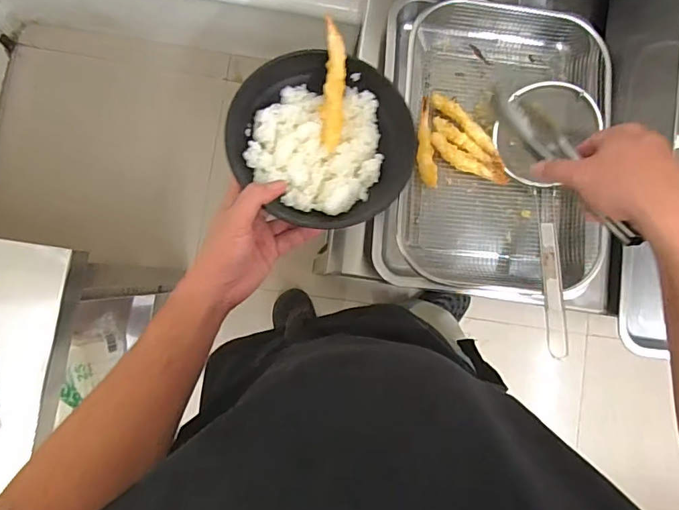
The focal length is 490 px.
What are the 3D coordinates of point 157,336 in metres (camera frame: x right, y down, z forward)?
(-0.151, 0.067, 0.408)

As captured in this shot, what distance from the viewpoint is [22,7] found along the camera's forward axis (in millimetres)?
1202

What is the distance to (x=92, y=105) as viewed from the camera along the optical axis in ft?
4.442

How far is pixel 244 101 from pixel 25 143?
1.111 m

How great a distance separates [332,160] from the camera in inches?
19.46

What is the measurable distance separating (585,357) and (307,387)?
4.305 feet

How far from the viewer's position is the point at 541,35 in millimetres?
683

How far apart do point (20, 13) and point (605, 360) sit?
1774mm

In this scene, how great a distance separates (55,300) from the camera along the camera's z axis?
23.82 inches

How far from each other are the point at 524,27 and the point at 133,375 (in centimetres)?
64.7

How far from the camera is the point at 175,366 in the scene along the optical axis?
411mm

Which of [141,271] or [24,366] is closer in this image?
[24,366]

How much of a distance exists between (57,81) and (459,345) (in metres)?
1.240

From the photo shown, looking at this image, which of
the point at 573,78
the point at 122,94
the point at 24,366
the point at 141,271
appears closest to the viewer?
the point at 24,366

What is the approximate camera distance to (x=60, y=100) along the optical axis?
1306 mm

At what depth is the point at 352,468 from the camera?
253 millimetres

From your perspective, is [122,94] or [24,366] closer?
[24,366]

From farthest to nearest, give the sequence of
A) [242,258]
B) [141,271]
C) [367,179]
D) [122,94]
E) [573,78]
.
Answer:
[122,94]
[141,271]
[573,78]
[367,179]
[242,258]

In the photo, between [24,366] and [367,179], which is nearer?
[367,179]

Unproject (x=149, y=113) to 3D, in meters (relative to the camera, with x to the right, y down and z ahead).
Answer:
(-0.558, -0.415, 1.429)

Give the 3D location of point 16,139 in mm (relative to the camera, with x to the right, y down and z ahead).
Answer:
(-838, -299, 1269)

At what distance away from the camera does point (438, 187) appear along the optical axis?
2.147ft

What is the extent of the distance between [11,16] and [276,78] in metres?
1.117
